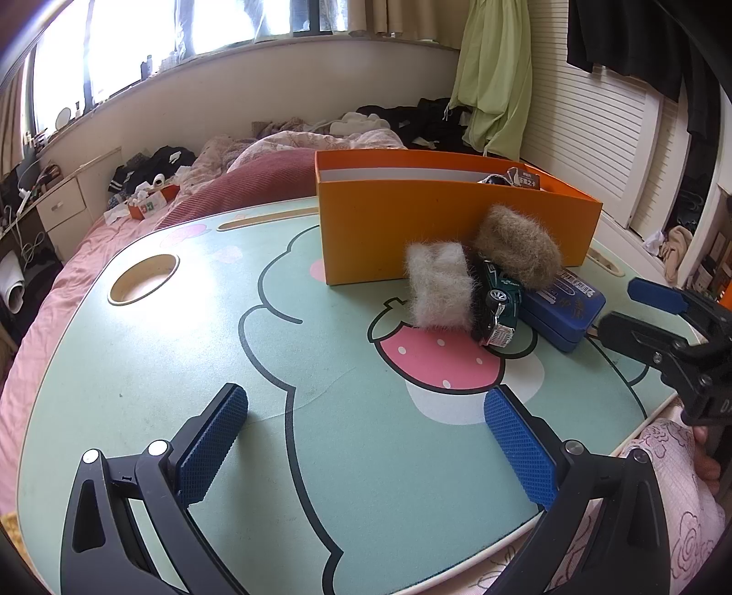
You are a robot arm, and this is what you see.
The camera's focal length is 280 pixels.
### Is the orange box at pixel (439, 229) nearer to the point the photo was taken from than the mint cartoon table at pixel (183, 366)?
nope

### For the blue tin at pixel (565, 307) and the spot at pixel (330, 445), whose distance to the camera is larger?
the blue tin at pixel (565, 307)

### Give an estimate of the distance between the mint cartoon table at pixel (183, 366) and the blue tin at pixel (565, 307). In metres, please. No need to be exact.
0.22 metres

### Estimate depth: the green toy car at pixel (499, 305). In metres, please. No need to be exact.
0.12 metres

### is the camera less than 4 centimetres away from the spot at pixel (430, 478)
nope

